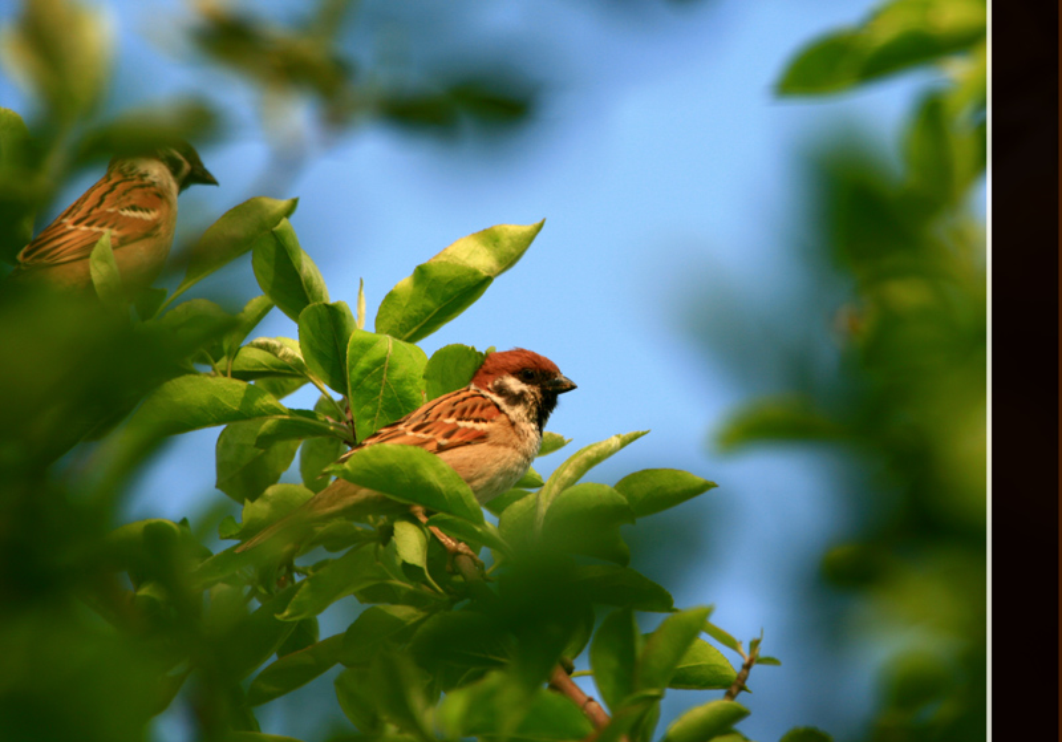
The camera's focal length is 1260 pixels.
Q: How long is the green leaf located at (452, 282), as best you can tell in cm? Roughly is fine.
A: That's around 6 centimeters.
